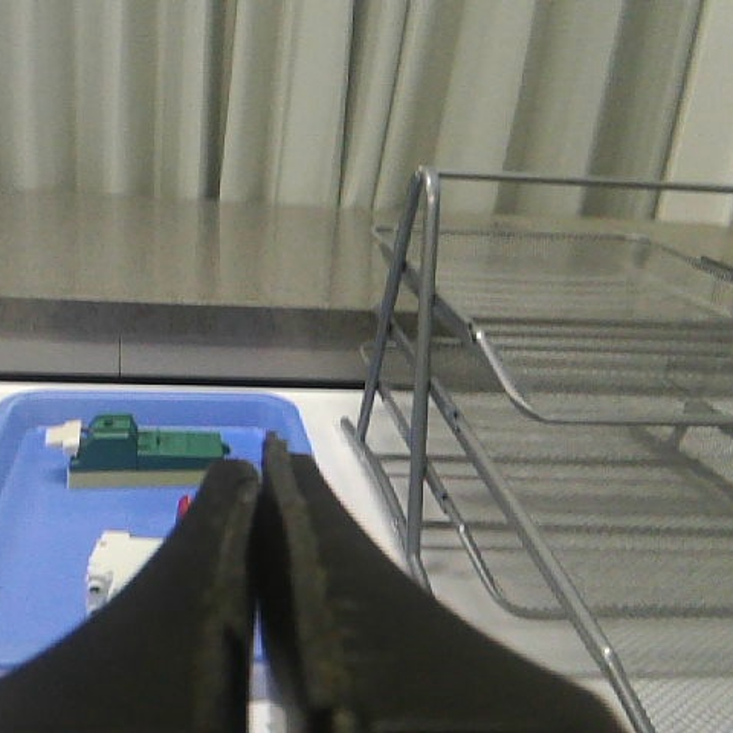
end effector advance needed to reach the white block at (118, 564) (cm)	26.9
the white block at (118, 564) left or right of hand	left
